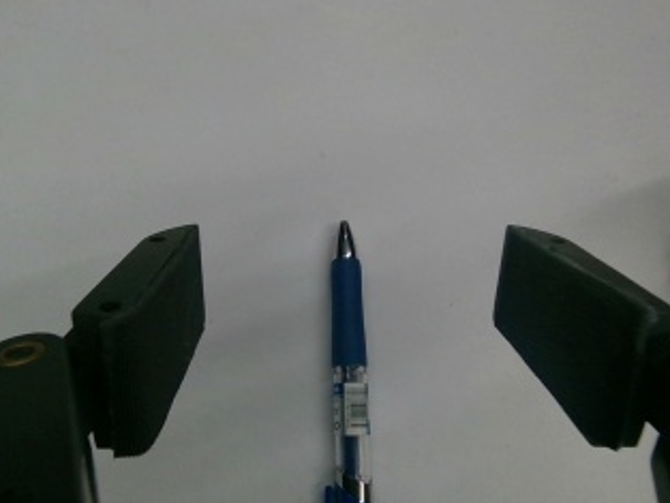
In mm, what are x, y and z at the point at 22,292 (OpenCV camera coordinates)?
(-104, 13, 150)

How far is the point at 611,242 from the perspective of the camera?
212mm

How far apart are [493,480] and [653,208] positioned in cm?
15.3

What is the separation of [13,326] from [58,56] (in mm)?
111

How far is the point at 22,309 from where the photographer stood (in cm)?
14.8

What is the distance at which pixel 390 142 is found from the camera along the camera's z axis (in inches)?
8.07

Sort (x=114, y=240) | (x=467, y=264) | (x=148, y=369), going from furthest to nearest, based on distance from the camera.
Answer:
(x=467, y=264) > (x=114, y=240) > (x=148, y=369)

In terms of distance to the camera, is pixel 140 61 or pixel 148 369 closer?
pixel 148 369

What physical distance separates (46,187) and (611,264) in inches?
9.14

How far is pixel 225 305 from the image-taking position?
0.16 m

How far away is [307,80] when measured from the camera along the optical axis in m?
0.21

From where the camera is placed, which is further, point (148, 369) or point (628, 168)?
point (628, 168)

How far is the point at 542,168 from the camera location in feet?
0.72

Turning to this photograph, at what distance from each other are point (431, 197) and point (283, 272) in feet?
0.24

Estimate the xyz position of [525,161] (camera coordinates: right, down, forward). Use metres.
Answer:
(0.088, -0.042, 0.218)

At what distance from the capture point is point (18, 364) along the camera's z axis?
6.1 cm

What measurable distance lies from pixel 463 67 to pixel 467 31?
1.01 inches

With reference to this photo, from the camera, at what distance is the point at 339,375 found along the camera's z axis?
0.514 ft

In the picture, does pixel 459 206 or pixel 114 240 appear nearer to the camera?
pixel 114 240

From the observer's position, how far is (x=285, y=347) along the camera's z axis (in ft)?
0.53

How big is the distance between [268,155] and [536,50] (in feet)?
0.52

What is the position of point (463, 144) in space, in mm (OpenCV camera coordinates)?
(58, -49, 213)

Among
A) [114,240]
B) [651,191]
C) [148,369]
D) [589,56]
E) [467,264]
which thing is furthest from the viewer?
[589,56]
